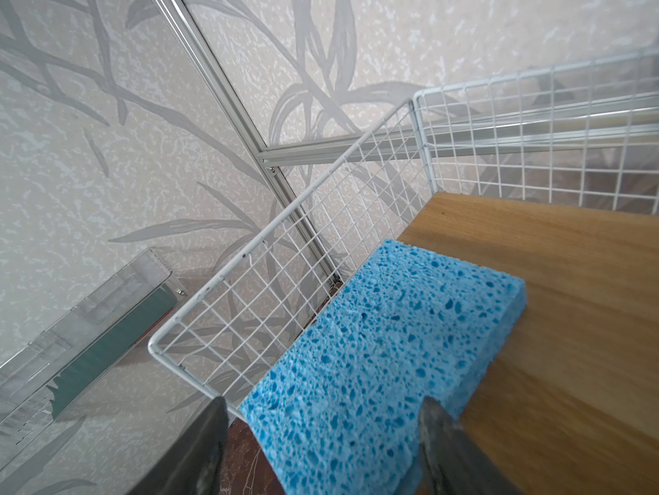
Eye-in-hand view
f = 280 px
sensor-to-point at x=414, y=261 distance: 153 mm
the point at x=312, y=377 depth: 131 mm
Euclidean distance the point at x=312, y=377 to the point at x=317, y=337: 20 mm
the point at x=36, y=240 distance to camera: 429 mm
